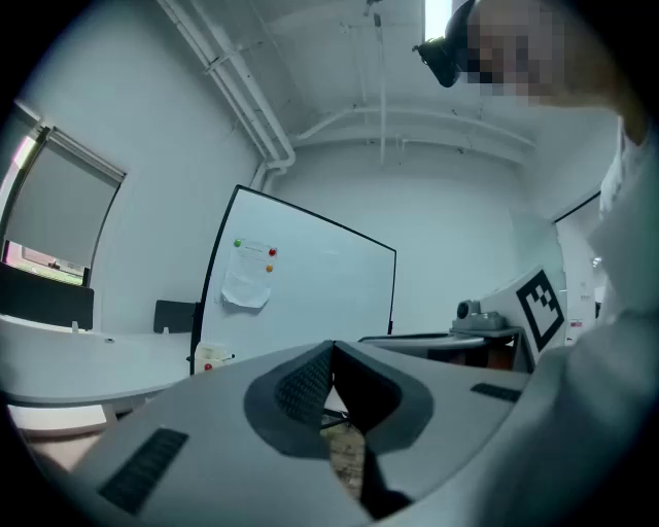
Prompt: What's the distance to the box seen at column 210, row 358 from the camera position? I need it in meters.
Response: 0.465 m

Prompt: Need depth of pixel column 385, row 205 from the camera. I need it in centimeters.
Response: 166.6 cm

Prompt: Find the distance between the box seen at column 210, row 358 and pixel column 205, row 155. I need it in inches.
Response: 62.8 in

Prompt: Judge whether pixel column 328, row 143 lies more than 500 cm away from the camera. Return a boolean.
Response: false

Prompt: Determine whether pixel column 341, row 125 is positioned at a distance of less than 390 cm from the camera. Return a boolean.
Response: true

